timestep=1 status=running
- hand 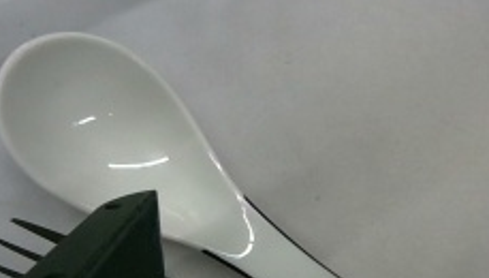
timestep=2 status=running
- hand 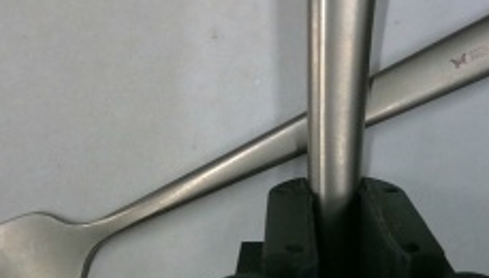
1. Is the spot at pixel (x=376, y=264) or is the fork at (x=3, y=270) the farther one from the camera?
the fork at (x=3, y=270)
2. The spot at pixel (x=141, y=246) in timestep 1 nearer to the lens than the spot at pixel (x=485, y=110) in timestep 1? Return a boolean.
true
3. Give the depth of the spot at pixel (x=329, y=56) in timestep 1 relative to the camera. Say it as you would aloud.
six inches
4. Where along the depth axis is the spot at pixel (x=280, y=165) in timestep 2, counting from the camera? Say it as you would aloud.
four inches
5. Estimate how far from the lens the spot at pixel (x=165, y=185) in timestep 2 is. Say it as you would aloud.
four inches
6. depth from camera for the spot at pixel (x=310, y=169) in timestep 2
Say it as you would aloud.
four inches
